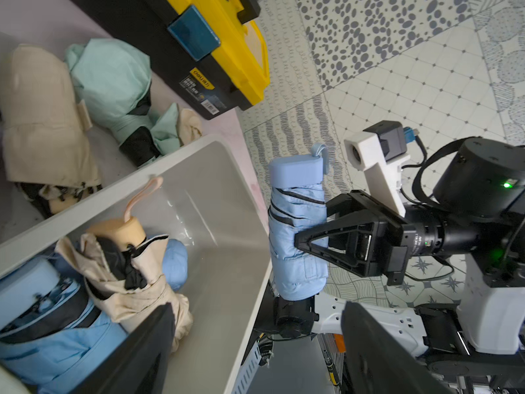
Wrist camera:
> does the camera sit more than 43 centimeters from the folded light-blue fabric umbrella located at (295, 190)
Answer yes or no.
No.
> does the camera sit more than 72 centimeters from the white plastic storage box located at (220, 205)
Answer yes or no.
No.
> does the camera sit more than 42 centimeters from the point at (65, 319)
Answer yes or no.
No.
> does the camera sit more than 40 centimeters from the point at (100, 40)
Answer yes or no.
No.
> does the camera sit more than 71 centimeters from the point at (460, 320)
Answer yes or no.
No.
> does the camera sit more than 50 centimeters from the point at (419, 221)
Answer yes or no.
No.
